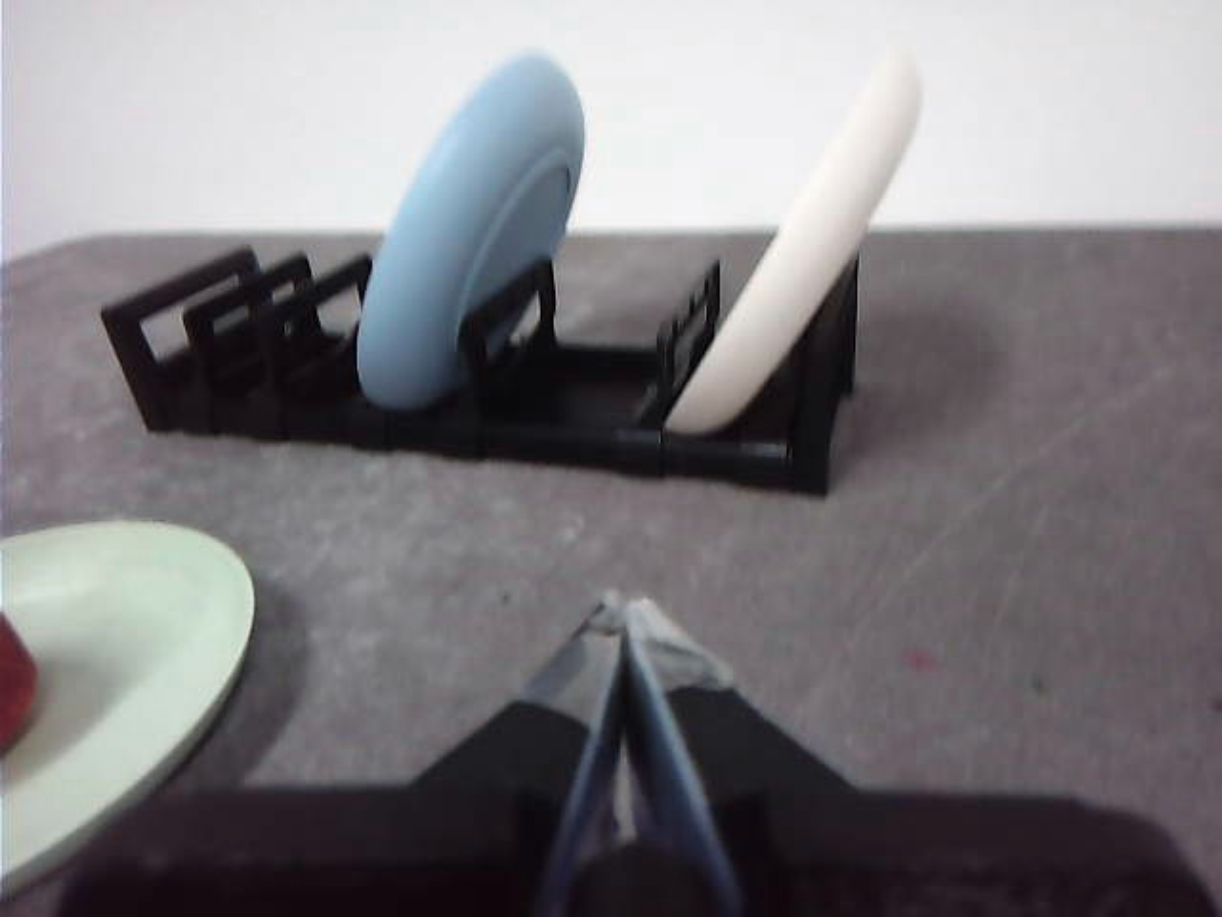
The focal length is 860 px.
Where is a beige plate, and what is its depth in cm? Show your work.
Position in the image: (802, 251)
Edges: (705, 432), (915, 71)
Span in the image = √((915 - 705)² + (432 - 71)²) = 418 px
Physical span ≈ 16.5 cm
Depth = focal length · physical span / span in the image = 860 · 16.5 / 418 = 33.9 cm
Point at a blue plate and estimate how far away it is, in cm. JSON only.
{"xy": [468, 230], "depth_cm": 36.7}
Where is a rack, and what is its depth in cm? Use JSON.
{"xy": [575, 409], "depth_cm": 48.4}
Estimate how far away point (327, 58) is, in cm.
81.3
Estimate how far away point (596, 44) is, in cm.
74.0
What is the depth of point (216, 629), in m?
0.336
